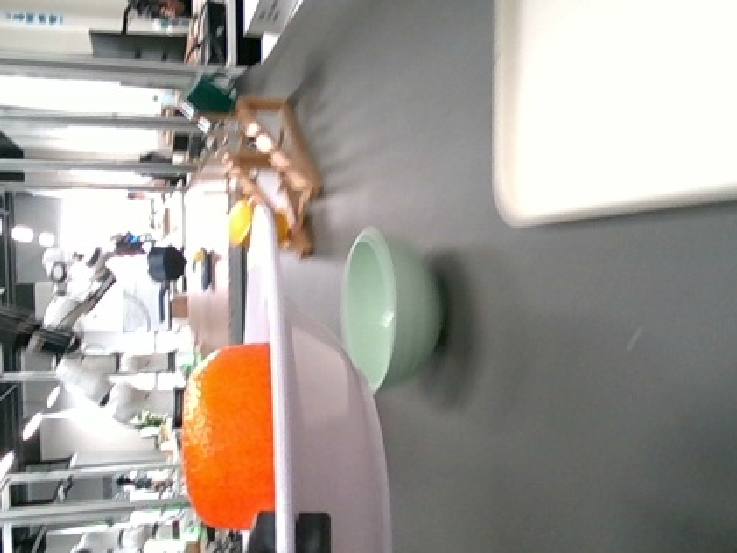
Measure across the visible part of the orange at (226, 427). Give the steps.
Real size ~ 6.1 cm
Opposite edges: (225, 348), (229, 530)
Size in the image = sqrt((229 - 225)**2 + (530 - 348)**2) = 182 px
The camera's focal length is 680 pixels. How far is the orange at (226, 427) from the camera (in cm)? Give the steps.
Depth = focal length * real size / size in the image = 680 * 6.1 / 182 = 22.8 cm
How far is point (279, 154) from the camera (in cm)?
101.1
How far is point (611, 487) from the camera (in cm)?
34.8
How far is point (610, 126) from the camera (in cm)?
34.2
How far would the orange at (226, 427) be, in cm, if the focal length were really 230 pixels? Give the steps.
Depth = focal length * real size / size in the image = 230 * 6.1 / 182 = 7.7 cm
